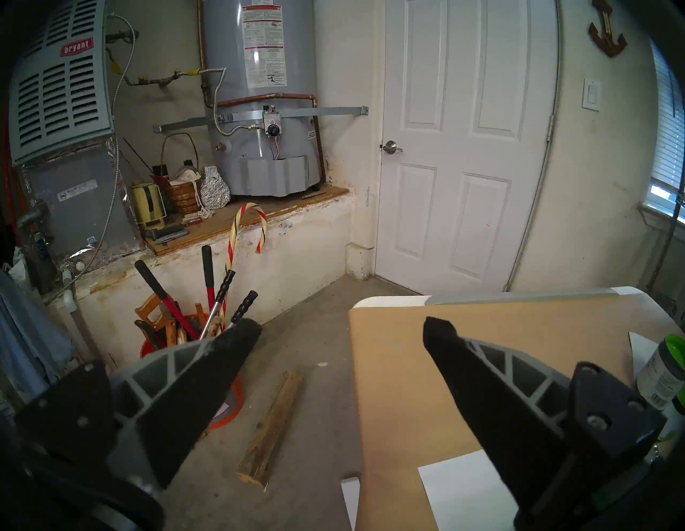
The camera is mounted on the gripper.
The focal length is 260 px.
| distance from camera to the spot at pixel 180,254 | 1.0 m |
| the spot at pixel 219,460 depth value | 0.8 m |
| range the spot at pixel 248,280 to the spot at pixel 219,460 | 0.8 m |
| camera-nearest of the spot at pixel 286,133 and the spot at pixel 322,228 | the spot at pixel 286,133 |
